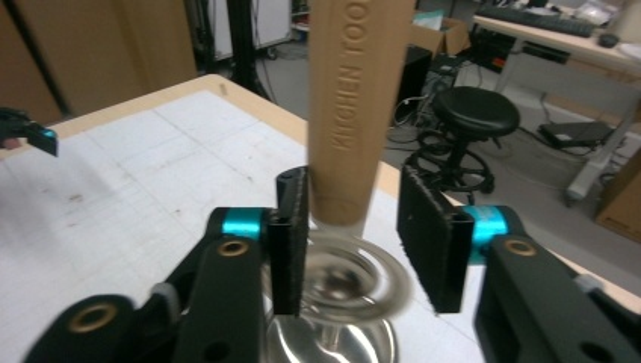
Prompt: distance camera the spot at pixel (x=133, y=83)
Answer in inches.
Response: 74.7 in.

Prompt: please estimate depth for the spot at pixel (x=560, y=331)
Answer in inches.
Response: 1.9 in.

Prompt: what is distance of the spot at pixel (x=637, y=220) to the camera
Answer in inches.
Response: 50.8 in.

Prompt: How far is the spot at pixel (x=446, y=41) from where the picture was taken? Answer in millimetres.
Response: 2552 mm.

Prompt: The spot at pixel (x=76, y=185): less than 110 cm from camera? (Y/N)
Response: Y.

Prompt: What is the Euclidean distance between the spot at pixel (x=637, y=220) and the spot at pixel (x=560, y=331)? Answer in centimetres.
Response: 174.5 cm.

